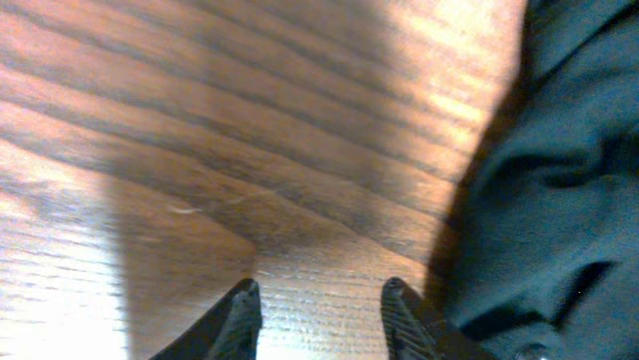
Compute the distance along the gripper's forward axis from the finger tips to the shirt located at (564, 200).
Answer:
~2.6 centimetres
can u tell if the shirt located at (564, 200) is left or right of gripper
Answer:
right
